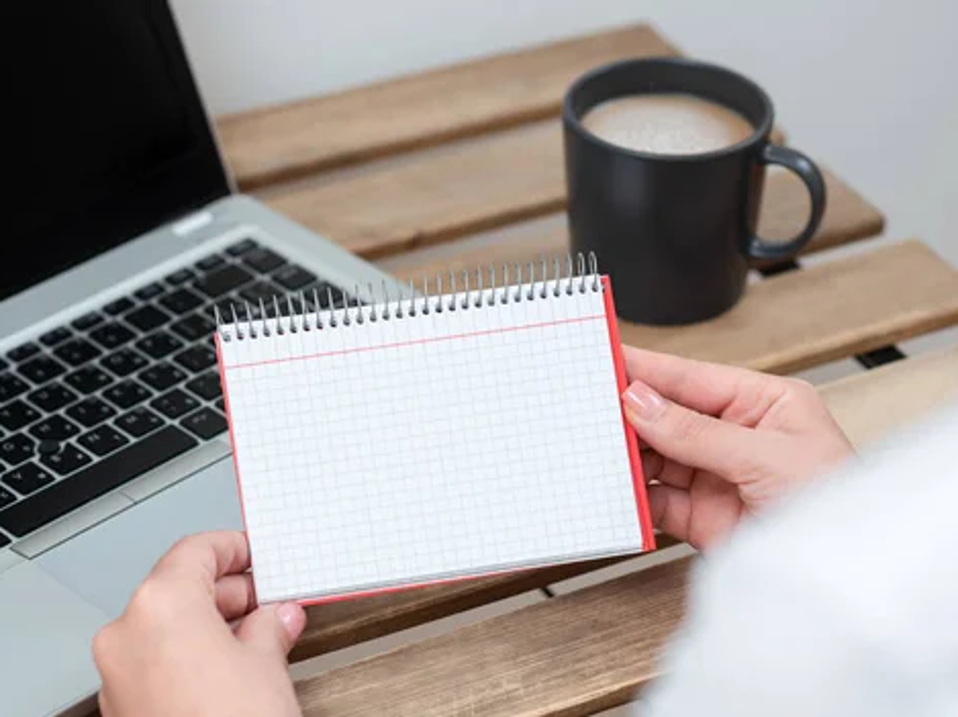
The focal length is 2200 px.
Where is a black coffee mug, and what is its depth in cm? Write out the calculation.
Position in the image: (677, 197)
Edge pixels: (644, 60), (705, 317)
Apparent size = sqrt((705 - 644)**2 + (317 - 60)**2) = 264 px
Real size ~ 11.2 cm
Depth = focal length * real size / apparent size = 2200 * 11.2 / 264 = 93.3 cm
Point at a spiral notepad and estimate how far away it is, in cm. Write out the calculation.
Position in the image: (429, 436)
Edge pixels: (233, 460), (621, 415)
Apparent size = sqrt((621 - 233)**2 + (460 - 415)**2) = 391 px
Real size ~ 14.0 cm
Depth = focal length * real size / apparent size = 2200 * 14.0 / 391 = 78.8 cm
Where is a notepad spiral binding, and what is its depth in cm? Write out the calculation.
Position in the image: (417, 303)
Edge pixels: (217, 327), (597, 270)
Apparent size = sqrt((597 - 217)**2 + (327 - 270)**2) = 384 px
Real size ~ 14.0 cm
Depth = focal length * real size / apparent size = 2200 * 14.0 / 384 = 80.2 cm
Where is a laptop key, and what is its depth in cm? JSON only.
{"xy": [94, 481], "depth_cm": 86.7}
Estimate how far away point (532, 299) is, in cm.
80.1
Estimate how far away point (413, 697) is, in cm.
79.5
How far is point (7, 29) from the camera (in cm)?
93.9
